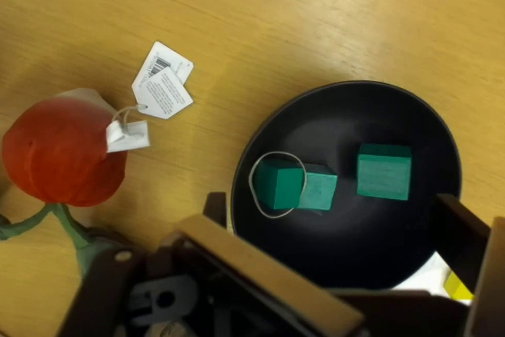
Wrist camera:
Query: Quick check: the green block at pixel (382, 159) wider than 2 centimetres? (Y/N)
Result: Y
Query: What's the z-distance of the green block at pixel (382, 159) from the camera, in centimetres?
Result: Around 29.6 centimetres
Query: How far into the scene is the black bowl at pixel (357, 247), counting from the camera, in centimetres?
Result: Around 33.1 centimetres
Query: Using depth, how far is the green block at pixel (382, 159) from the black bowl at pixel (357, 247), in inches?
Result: Around 3.4 inches
